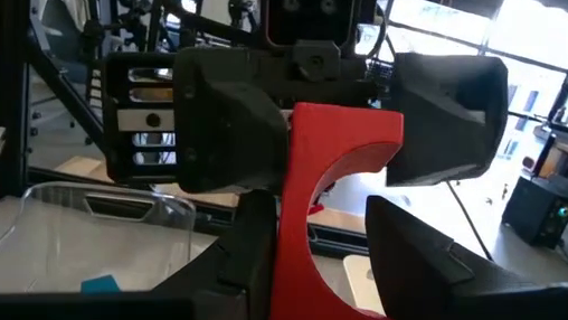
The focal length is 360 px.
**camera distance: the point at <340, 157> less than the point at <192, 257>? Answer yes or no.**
yes

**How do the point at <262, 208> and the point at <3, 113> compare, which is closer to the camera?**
the point at <262, 208>

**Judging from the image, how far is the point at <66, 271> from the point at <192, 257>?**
14.8 cm

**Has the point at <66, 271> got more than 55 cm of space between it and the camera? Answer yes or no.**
no

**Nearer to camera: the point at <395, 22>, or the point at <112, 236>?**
the point at <112, 236>

